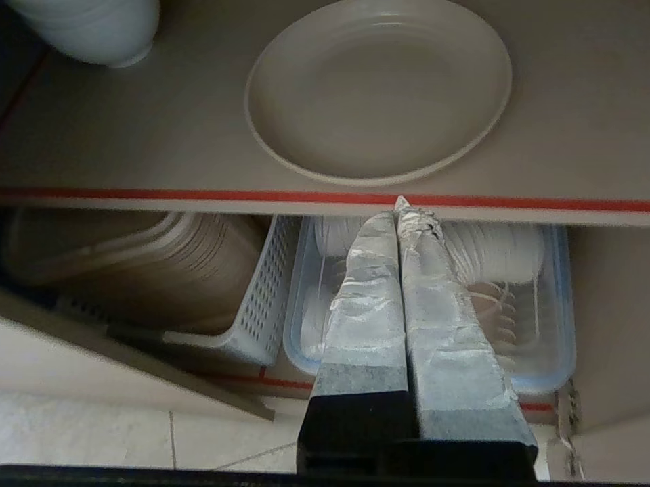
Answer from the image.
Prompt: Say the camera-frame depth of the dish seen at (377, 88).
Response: That's 0.359 metres.

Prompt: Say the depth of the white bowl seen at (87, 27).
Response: That's 0.388 metres.

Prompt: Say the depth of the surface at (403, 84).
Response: That's 0.355 metres.

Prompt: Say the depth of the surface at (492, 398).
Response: That's 0.069 metres.

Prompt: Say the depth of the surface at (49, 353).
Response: That's 0.332 metres.

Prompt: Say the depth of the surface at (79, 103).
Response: That's 0.431 metres.

